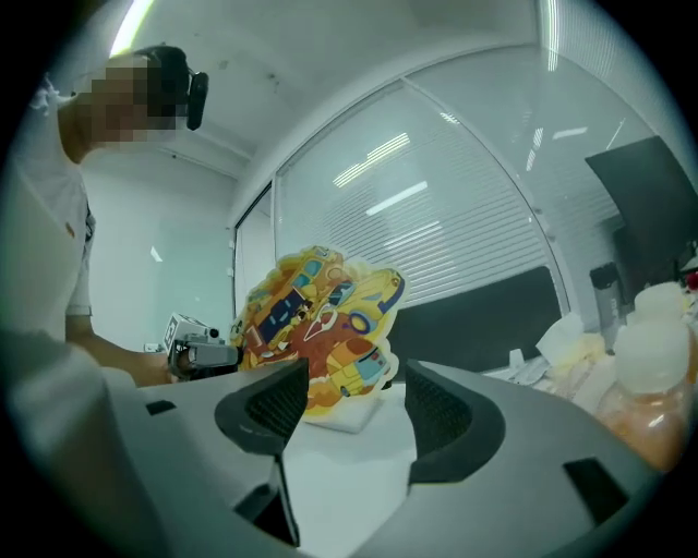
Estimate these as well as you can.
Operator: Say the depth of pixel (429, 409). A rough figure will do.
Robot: around 7cm
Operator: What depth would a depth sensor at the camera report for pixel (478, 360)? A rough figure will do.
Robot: around 38cm
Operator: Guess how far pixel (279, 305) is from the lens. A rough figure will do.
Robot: around 19cm
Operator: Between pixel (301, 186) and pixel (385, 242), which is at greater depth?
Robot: pixel (301, 186)
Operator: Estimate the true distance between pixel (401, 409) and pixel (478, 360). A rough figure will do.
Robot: around 26cm
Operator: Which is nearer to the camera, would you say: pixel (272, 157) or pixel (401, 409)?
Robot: pixel (401, 409)
